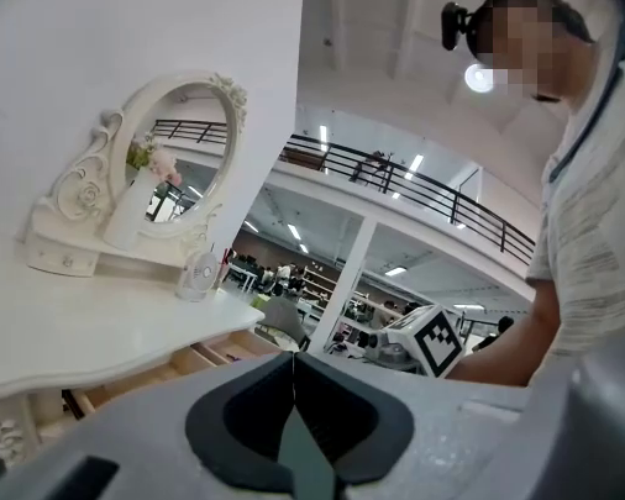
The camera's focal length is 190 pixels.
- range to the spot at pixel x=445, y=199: 133 in
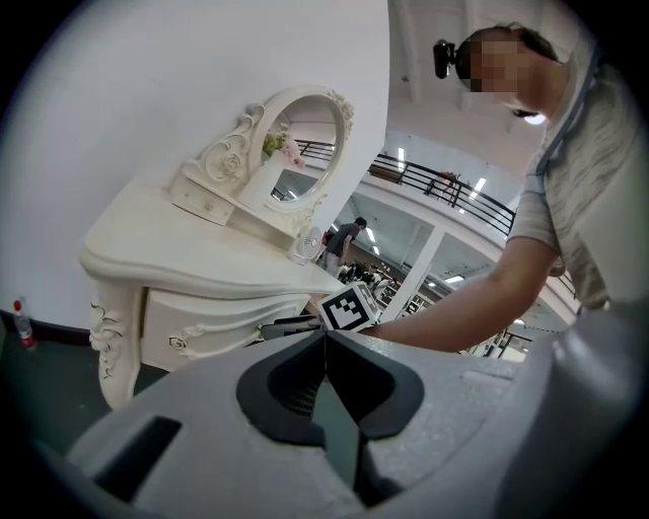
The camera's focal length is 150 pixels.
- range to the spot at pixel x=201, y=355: 7 in
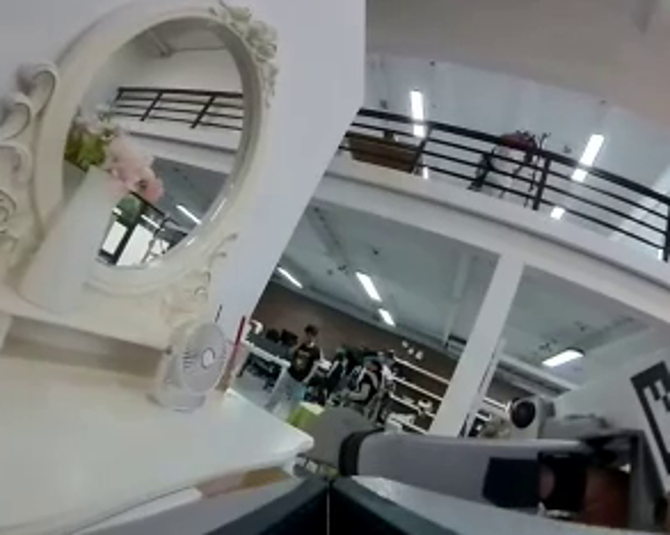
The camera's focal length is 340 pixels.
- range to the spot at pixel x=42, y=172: 18 in
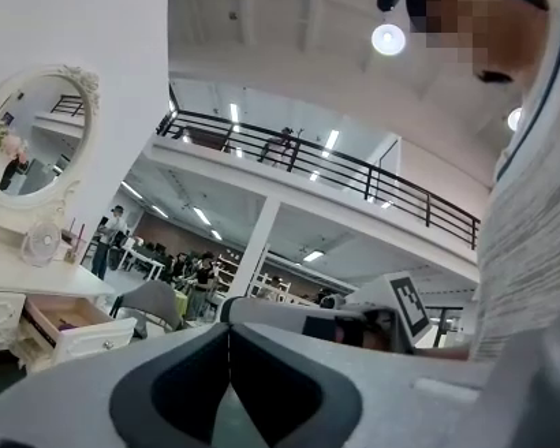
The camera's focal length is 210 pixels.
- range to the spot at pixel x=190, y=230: 219 in
